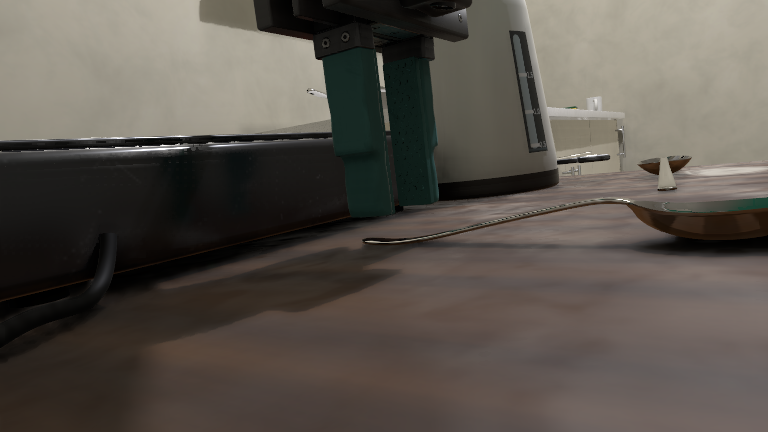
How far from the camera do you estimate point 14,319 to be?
15.1 centimetres

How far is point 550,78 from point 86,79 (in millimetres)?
2609

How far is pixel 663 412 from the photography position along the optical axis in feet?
0.252

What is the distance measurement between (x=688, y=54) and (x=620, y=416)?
10.313 ft

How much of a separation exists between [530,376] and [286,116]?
61.90 inches

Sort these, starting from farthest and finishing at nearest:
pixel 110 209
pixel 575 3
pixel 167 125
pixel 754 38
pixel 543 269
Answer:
pixel 575 3 → pixel 754 38 → pixel 167 125 → pixel 110 209 → pixel 543 269

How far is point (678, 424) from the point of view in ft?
0.241

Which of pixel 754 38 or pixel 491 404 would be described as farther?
pixel 754 38

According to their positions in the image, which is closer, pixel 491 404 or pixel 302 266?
pixel 491 404

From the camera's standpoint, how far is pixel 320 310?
0.507 feet

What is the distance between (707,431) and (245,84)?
1.517m

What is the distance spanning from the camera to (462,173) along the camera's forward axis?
1.518 ft

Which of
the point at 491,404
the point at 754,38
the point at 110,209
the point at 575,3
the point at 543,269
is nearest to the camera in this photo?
the point at 491,404

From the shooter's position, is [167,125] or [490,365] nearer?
[490,365]

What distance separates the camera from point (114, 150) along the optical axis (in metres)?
0.216

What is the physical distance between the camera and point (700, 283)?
0.453 feet

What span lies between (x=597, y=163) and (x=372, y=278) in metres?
2.458

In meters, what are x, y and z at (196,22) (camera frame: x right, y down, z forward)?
(-0.483, -0.499, 1.344)

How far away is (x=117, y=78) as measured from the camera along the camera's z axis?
3.834 ft

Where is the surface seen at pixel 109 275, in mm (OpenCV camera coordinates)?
(-106, 23, 201)

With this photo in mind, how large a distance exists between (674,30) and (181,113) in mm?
2552

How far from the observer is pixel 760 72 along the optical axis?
2.529 m

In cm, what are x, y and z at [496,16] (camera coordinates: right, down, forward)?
(10.0, -17.7, 46.1)
